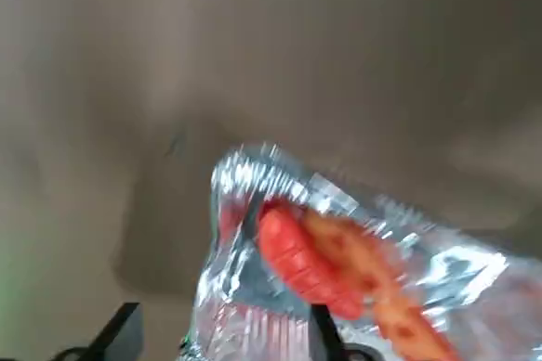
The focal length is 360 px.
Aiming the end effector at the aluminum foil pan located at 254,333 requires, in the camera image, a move down.
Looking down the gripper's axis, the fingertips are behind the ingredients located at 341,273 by six centimetres.
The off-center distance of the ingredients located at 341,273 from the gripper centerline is six centimetres to the right.
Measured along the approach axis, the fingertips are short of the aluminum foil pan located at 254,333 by four centimetres.
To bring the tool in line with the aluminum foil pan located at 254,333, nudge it right.
